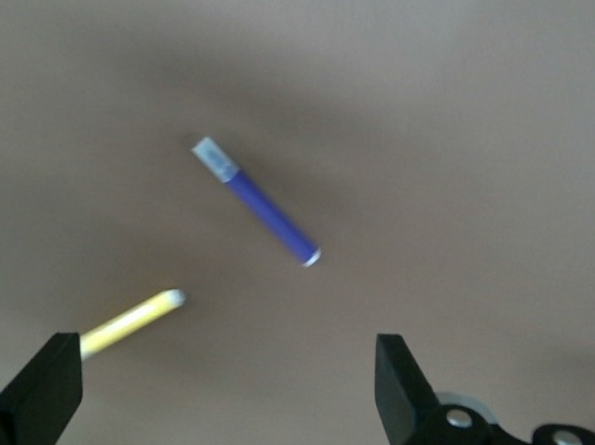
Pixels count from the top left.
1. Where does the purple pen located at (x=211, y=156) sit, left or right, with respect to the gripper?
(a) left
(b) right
a
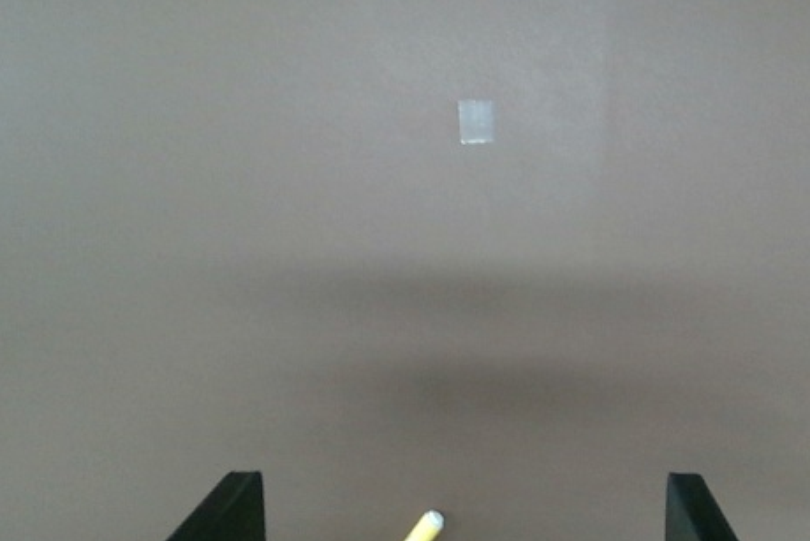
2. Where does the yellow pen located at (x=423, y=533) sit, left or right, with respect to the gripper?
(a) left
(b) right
a
